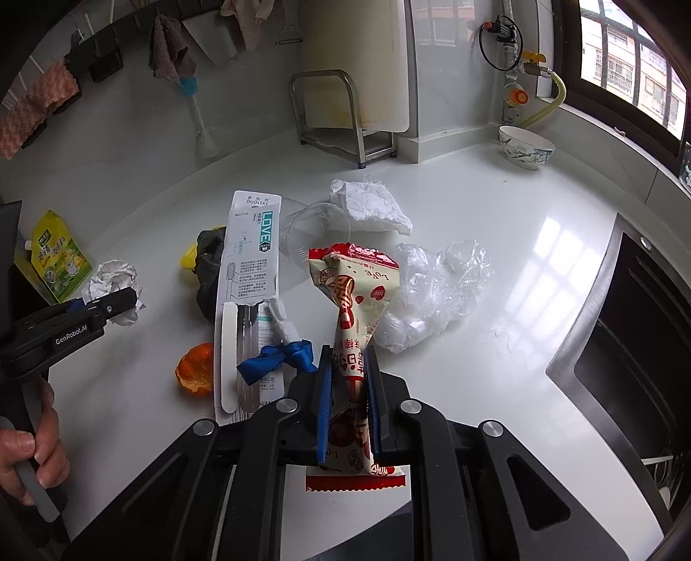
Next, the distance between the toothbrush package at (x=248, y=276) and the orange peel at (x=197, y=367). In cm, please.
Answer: I get 8.6 centimetres.
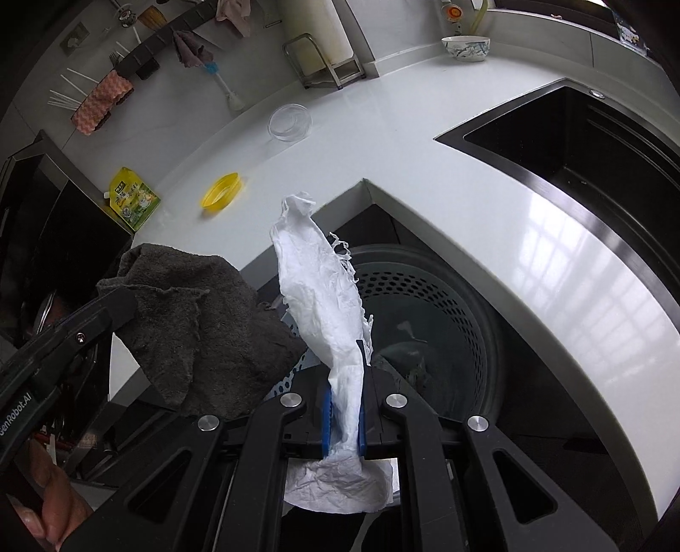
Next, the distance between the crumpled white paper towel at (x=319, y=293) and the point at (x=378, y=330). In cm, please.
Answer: I get 32.8 centimetres.
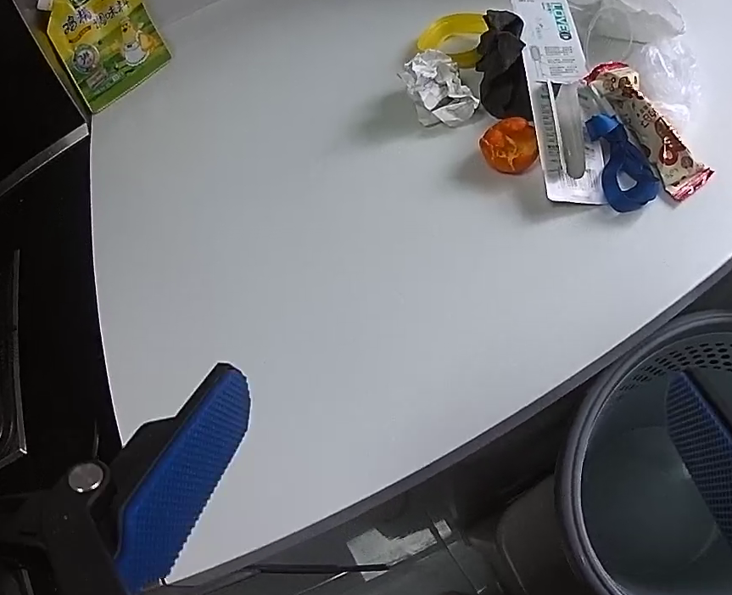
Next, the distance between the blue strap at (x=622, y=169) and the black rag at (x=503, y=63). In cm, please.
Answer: I get 12.9 centimetres.
